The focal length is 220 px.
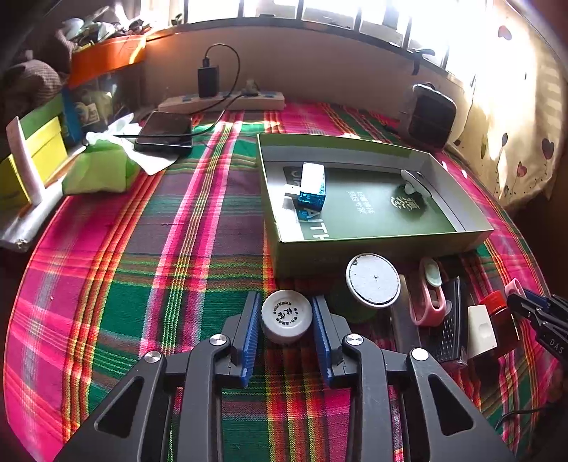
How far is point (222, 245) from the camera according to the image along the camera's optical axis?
155 millimetres

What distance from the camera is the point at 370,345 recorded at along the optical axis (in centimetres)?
7.3

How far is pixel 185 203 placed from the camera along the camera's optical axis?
0.593 ft

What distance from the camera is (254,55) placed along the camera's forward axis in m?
0.376

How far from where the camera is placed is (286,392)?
97 millimetres

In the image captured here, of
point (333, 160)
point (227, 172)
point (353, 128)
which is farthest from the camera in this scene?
point (353, 128)

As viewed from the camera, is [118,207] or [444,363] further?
[118,207]

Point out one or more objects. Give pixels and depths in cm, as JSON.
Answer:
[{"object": "small white round-capped jar", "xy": [287, 315], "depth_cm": 10.7}, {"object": "open green cardboard box", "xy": [383, 245], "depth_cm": 12.9}]

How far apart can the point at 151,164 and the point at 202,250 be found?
0.120 m

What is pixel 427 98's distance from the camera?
0.932 feet

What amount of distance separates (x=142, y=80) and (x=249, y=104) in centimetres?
34.7

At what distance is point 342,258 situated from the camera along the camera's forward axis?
132 mm

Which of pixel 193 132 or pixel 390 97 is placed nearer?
pixel 193 132

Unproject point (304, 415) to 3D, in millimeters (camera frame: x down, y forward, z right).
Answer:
(92, 88, 11)

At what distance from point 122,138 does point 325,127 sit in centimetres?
31.0

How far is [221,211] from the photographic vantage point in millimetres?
176

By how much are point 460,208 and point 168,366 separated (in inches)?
12.34

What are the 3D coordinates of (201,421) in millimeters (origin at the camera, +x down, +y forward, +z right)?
(48, 41, -22)
